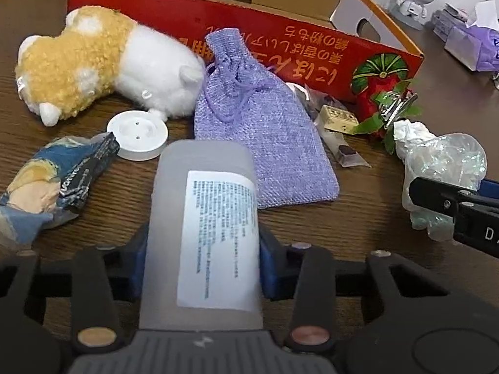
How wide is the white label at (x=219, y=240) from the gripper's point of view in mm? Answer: 26 mm.
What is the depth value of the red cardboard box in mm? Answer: 283 mm.
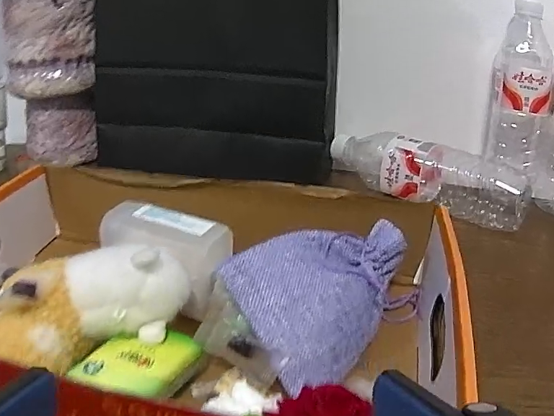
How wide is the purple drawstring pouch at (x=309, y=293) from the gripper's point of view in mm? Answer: 82 mm.
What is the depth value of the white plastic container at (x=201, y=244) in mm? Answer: 332 mm.
